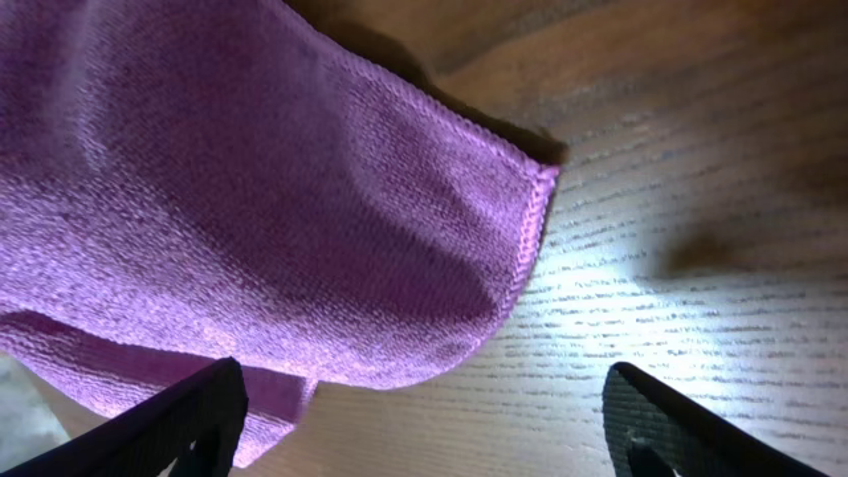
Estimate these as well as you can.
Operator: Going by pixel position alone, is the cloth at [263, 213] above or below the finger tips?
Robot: above
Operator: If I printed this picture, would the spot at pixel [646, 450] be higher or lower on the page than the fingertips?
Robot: lower
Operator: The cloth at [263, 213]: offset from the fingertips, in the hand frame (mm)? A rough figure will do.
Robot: left: 40mm; up: 31mm; forward: 30mm
